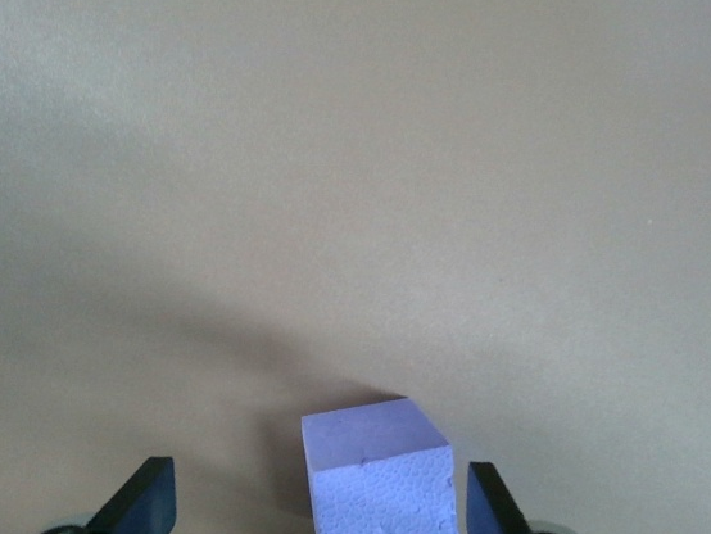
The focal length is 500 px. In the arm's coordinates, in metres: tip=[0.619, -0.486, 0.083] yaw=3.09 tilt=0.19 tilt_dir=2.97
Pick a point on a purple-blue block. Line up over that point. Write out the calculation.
Purple-blue block: pixel (379, 460)
Going straight down, the gripper lands at: (299, 403)
Error right in the picture ≈ 0.027 m
Error up in the picture ≈ -0.008 m
Picture right, in the arm's axes = (cos(yaw), sin(yaw)) = (cos(3.09), sin(3.09)) = (-0.999, 0.052)
Picture up, in the arm's axes = (-sin(yaw), cos(yaw)) = (-0.052, -0.999)
Move = error right * picture right + error up * picture up = 0.027 * (-0.999, 0.052) + (-0.008) * (-0.052, -0.999) = (-0.027, 0.009) m
New position = tip + move = (0.619, -0.486) + (-0.027, 0.009) = (0.592, -0.477) m
Distance to move = sqrt((-0.027)^2 + 0.009^2) = 0.028 m
Lined up before moving (within 0.02 m)? 0.028 >= 0.02, so no
